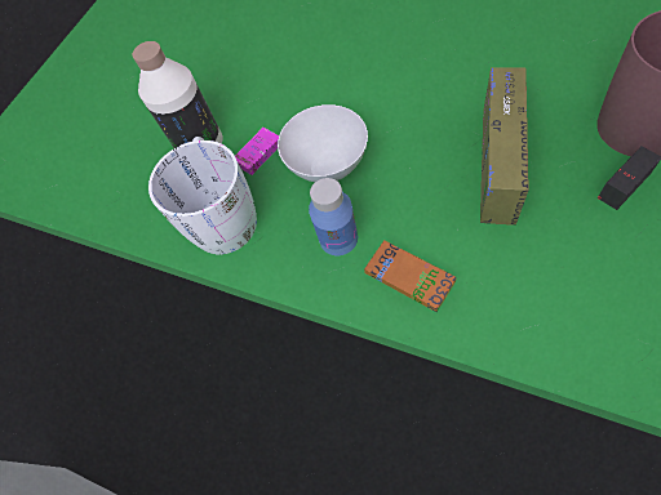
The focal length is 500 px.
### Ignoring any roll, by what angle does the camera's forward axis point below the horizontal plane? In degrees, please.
61

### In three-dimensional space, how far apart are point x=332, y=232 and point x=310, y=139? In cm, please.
15.4

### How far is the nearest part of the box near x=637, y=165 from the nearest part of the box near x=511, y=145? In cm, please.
8.2

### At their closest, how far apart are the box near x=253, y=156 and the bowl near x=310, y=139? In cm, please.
3.7

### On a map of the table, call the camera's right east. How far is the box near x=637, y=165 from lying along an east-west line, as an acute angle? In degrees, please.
43

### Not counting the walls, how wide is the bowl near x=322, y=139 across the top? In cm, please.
9.9

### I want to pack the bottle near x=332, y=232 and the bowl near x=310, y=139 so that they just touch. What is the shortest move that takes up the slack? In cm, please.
2.6

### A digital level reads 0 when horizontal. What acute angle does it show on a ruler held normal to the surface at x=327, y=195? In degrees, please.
89

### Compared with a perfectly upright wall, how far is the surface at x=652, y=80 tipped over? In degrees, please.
0

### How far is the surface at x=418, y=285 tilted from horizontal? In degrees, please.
0

